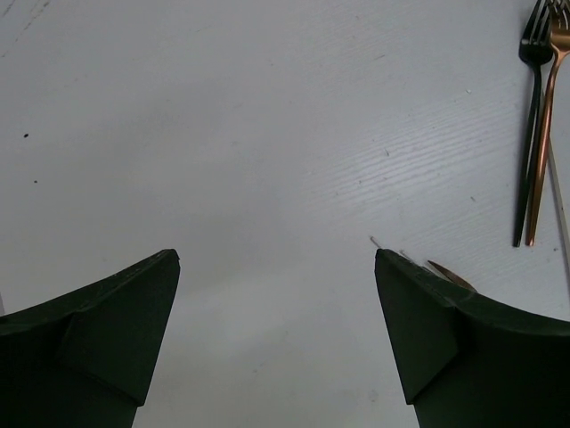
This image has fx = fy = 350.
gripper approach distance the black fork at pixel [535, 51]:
0.212m.
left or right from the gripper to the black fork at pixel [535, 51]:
Right.
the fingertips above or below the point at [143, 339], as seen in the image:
Above.
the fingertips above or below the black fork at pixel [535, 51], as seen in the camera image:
Below.
